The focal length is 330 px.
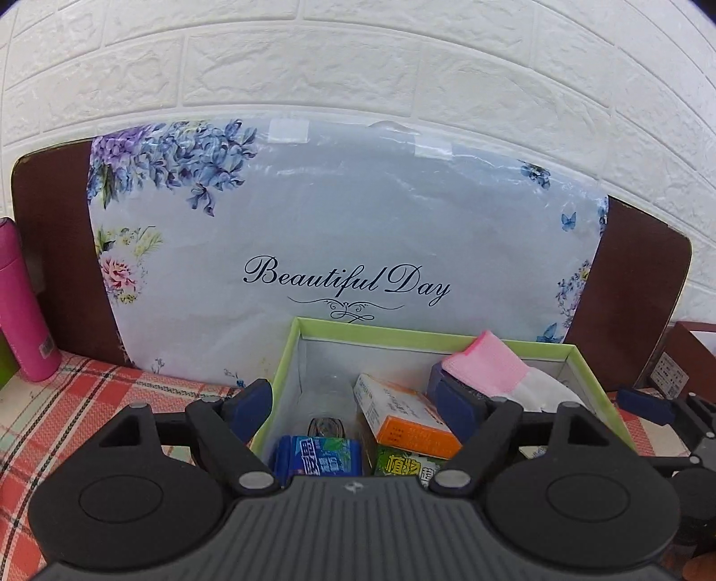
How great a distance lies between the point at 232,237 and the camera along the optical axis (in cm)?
24.9

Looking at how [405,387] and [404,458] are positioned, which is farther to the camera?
[405,387]

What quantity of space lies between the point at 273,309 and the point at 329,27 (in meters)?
0.24

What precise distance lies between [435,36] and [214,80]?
18.0 cm

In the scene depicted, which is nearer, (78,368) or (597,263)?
(597,263)

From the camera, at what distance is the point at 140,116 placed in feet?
0.70

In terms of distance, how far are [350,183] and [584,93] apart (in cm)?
24.3

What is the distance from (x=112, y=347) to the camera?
1.003 ft

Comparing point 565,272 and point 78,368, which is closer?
point 565,272

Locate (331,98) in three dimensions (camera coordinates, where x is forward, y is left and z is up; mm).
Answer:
(221, 17, 158)

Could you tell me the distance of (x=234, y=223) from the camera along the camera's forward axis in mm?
243

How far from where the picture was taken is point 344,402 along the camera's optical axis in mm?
315

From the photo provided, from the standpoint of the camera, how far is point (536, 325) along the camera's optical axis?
297 mm

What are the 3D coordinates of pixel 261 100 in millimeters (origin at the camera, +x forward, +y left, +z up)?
(219, 73, 159)

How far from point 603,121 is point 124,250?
0.47 meters

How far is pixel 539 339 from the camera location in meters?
0.31

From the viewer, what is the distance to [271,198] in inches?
9.28

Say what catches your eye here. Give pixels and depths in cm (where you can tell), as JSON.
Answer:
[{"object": "white brick wall", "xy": [358, 58], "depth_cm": 20.5}, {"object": "pink bottle", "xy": [23, 304]}, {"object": "blue gum tub", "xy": [320, 456], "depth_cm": 20.3}, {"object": "red plaid tablecloth", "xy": [90, 402], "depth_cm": 25.6}, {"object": "plastic-wrapped floral pillow", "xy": [349, 224], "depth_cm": 24.8}, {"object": "orange-and-white carton", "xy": [403, 407]}]
